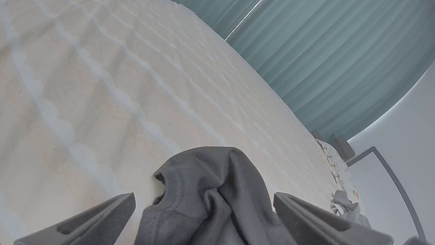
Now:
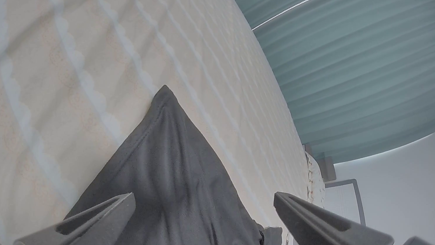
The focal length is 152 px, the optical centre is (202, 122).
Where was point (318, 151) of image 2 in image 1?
[327, 134]
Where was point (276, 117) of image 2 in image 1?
[277, 113]
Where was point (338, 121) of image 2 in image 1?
[335, 98]
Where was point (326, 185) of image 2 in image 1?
[348, 164]
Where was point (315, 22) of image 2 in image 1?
[280, 13]
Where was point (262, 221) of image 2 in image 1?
hidden
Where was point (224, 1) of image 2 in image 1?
[190, 19]
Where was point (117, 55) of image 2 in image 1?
[83, 77]
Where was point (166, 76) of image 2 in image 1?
[146, 91]
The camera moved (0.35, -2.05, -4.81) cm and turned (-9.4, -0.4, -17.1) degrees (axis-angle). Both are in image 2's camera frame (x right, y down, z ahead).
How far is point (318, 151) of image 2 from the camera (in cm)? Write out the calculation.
Match in image 1: (327, 134)
Lens distortion: too large to triangulate
Estimated depth ~ 150.5 cm
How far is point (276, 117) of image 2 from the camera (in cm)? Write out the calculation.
Match in image 1: (277, 113)
Lens distortion: too large to triangulate
Estimated depth ~ 69.5 cm
